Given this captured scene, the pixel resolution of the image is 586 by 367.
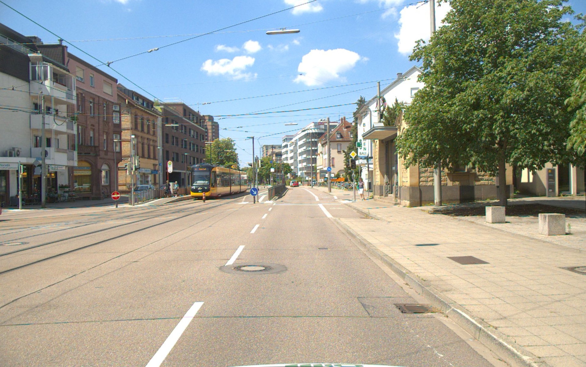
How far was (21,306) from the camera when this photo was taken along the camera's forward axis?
6.45 m

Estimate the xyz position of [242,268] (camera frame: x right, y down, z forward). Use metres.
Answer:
(-1.02, 1.54, 9.07)

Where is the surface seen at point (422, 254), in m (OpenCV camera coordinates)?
(2.48, 1.40, 9.80)

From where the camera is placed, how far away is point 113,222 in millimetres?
21460

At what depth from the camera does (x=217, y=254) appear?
10.8 metres

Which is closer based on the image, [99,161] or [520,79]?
[520,79]

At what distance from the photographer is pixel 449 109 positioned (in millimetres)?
19052

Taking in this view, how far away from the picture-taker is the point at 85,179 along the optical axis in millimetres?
52792

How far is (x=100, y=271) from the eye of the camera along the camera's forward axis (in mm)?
9140

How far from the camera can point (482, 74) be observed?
19.8m

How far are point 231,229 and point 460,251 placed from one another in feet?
27.7

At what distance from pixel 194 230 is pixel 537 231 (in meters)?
10.5

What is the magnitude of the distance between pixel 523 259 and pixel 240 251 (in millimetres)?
5841

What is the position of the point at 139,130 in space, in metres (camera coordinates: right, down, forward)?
(-23.63, -7.20, 73.78)

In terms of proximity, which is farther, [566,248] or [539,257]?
[566,248]

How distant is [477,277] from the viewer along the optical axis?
293 inches

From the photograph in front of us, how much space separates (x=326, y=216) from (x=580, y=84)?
14.2m

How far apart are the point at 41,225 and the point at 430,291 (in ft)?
62.1

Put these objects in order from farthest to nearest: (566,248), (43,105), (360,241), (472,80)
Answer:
(43,105)
(472,80)
(360,241)
(566,248)

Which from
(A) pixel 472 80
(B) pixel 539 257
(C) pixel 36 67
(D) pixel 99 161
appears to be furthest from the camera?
(D) pixel 99 161

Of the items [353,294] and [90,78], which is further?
[90,78]

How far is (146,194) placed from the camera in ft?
144

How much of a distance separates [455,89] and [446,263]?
1230 centimetres
